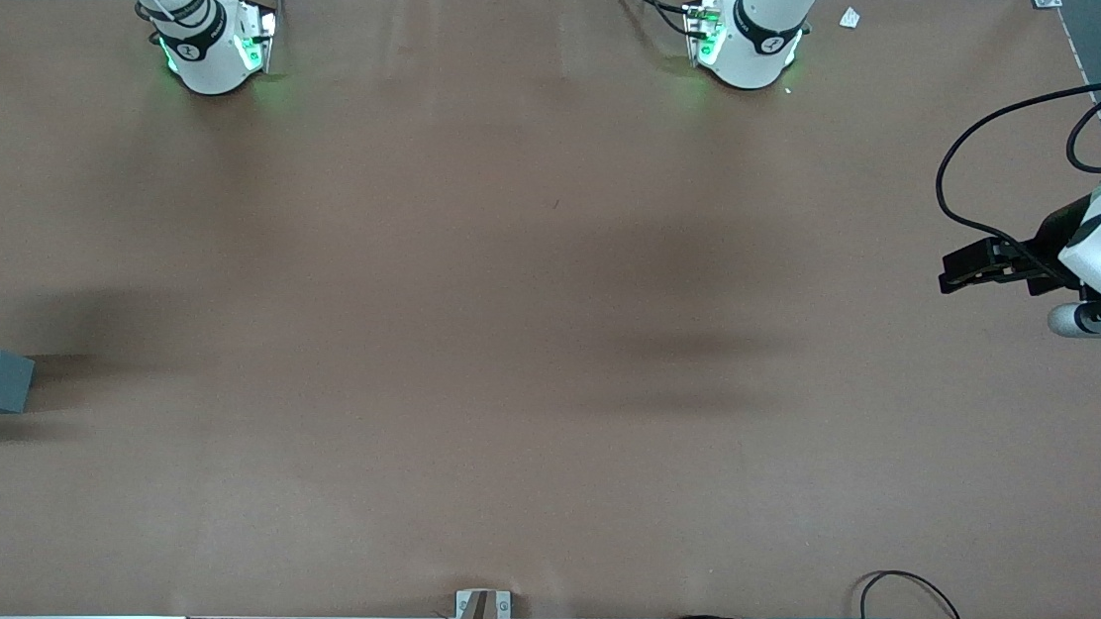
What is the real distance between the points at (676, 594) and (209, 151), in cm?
111.6
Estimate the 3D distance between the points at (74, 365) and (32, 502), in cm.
22.1
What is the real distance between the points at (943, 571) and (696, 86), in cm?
91.6
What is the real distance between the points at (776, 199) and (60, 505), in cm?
131.4
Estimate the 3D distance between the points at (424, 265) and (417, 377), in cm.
20.1
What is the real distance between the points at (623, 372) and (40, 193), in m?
1.120
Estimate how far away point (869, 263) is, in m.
1.146
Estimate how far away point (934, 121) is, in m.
1.247
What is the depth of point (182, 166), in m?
1.243
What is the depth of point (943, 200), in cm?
118.6
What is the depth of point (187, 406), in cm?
108.1
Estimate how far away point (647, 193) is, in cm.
120.4
